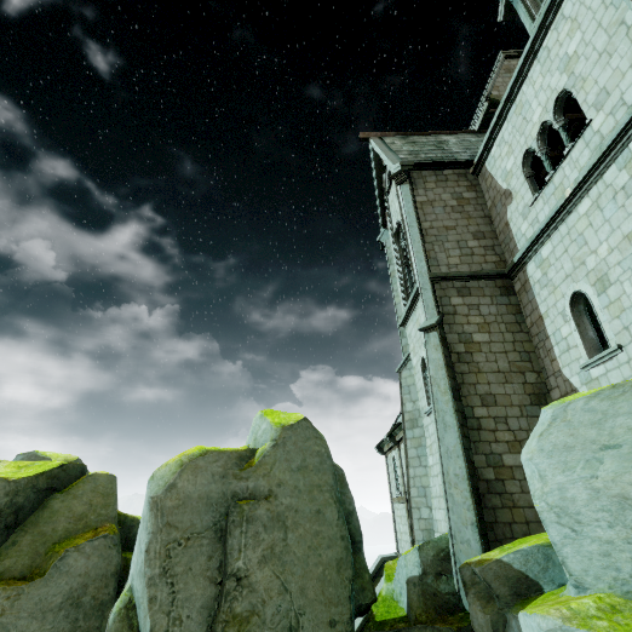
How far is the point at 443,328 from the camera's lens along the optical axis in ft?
43.4

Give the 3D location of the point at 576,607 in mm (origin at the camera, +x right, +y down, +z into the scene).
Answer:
(3383, 3771, 5081)

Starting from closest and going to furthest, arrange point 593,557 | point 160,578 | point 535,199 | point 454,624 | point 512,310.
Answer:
point 593,557 → point 160,578 → point 454,624 → point 535,199 → point 512,310

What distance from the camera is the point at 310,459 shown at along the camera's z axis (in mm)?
8895

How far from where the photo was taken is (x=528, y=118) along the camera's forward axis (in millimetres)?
12702

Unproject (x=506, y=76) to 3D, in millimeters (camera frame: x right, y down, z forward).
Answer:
(9760, -12256, 19902)

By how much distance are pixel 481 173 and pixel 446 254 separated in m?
4.41

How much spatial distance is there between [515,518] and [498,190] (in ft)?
36.9

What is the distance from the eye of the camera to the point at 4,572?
7.73 m

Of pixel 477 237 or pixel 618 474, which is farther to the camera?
pixel 477 237

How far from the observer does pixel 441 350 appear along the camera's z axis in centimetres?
1241

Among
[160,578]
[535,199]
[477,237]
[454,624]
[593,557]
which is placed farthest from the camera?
[477,237]

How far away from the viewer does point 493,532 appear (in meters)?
10.2

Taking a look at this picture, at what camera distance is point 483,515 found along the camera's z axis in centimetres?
1041

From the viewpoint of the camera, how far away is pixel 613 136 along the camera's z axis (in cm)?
904

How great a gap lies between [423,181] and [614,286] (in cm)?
896

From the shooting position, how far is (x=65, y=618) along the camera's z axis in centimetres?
776

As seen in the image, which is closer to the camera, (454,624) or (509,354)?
(454,624)

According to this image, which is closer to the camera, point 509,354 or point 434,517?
point 509,354

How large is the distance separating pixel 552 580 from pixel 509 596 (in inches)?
36.0

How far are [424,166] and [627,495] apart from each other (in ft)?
45.3

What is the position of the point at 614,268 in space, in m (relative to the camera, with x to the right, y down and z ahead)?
(7.23, -1.17, 9.48)

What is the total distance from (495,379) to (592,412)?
5.90 m
